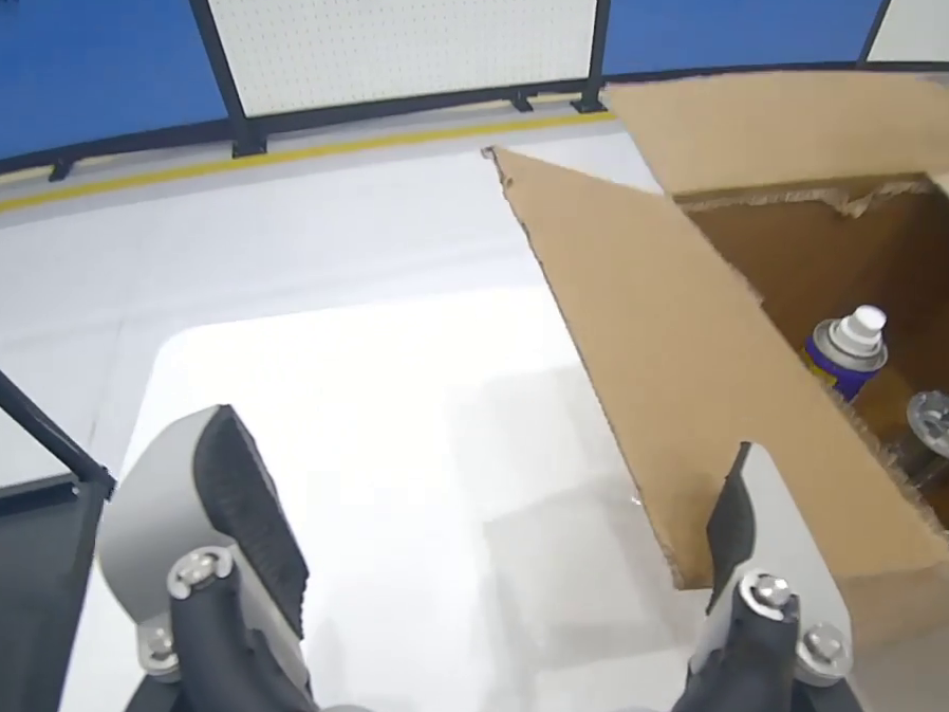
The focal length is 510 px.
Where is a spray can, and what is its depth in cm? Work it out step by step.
Pixel: (843, 351)
Endpoints: (826, 320), (878, 369)
Size in the image = sqrt((878 - 826)**2 + (369 - 320)**2) = 71 px
Physical size ~ 4.1 cm
Distance = focal length * physical size / size in the image = 510 * 4.1 / 71 = 29.5 cm
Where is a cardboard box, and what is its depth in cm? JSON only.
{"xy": [816, 197], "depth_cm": 30.7}
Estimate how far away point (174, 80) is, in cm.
180.1
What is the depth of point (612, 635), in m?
0.298
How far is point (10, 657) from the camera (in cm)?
47.7
